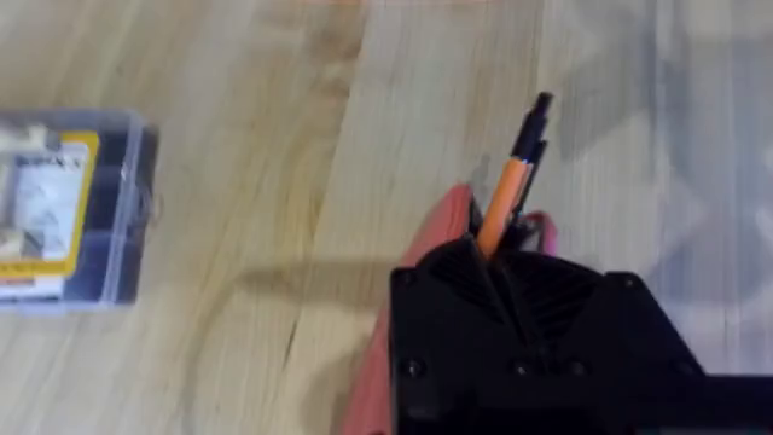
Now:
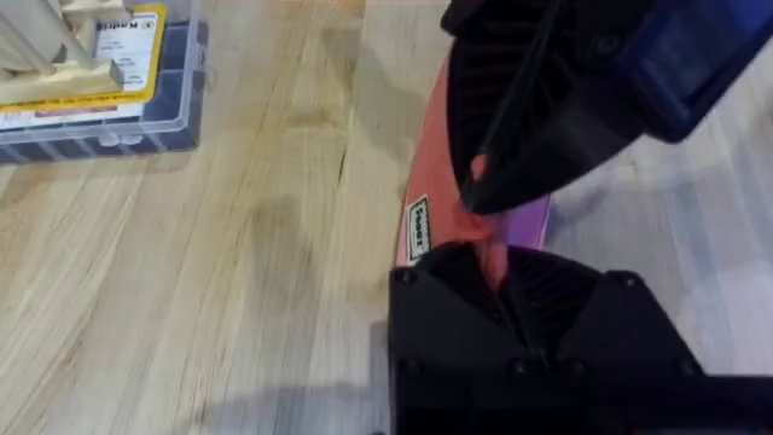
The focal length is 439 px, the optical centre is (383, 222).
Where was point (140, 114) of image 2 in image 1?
[60, 293]
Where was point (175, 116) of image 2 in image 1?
[99, 296]
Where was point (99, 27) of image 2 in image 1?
[21, 162]
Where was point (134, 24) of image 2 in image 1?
[60, 161]
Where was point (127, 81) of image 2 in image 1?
[48, 246]
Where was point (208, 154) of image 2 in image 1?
[146, 312]
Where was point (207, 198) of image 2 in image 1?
[139, 373]
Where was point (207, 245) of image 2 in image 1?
[135, 434]
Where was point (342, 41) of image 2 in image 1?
[309, 167]
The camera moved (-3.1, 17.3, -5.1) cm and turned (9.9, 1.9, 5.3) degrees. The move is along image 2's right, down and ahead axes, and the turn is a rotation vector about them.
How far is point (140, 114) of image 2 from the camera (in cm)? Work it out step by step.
In image 1: (60, 293)
Lens distortion: small
Corrected for the turn = (60, 293) rotated by (-9.9, -1.9, -5.3) degrees = (32, 410)
Parallax in y = 410 - 114 = 296 px
Pixels from centre = 410 - 222 = 188 px
Depth = (focal length * move down - pixels from centre * move ahead) / parallax = (439 * 17.3 - 188 * (-5.1)) / 296 = (7594.7 - (-958.8)) / 296 = 8553.5 / 296 = 28.9 cm
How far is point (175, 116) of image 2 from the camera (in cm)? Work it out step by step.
In image 1: (99, 296)
Lens distortion: small
Corrected for the turn = (99, 296) rotated by (-9.9, -1.9, -5.3) degrees = (75, 409)
Parallax in y = 409 - 116 = 293 px
Pixels from centre = 409 - 222 = 187 px
Depth = (focal length * move down - pixels from centre * move ahead) / parallax = (439 * 17.3 - 187 * (-5.1)) / 293 = (7594.7 - (-953.7)) / 293 = 8548.4 / 293 = 29.2 cm
